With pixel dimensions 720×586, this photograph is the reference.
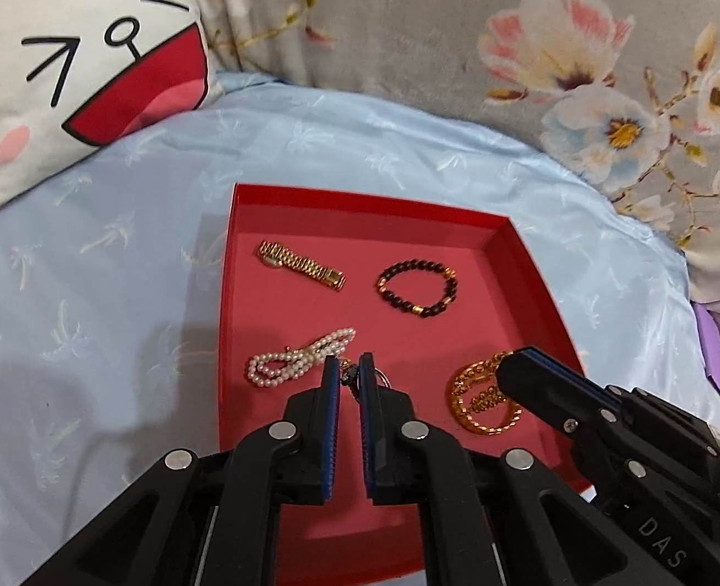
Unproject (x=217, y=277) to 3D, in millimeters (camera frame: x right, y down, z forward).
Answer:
(-100, -10, 226)

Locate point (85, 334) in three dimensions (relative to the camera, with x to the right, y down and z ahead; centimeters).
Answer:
(-17.8, 3.0, 16.8)

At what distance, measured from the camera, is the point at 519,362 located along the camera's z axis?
0.121m

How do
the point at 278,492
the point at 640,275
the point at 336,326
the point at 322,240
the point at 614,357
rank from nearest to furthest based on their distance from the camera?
the point at 278,492
the point at 336,326
the point at 322,240
the point at 614,357
the point at 640,275

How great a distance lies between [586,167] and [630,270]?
7.00 inches

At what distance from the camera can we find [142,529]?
4.8 cm

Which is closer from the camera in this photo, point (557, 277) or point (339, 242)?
point (339, 242)

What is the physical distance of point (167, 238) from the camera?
0.228 m

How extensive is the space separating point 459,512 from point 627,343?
405mm

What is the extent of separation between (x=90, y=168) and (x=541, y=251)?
49.9 centimetres

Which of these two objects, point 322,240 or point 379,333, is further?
point 322,240

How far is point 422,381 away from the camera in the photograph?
0.742 feet

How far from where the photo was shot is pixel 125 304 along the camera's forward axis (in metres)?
0.189

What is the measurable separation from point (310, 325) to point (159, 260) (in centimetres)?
12.1

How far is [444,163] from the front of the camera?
36.6cm

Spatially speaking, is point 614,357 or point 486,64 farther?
point 486,64

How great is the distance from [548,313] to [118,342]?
0.314 meters

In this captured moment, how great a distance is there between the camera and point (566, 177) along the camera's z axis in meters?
0.432

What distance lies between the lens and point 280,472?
0.071 meters

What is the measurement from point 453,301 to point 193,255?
0.207 m

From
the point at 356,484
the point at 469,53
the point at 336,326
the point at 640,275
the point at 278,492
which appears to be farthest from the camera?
the point at 640,275

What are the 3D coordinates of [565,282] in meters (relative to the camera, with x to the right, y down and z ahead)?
(0.235, -0.009, 0.339)

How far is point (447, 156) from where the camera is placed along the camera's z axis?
37.0 centimetres
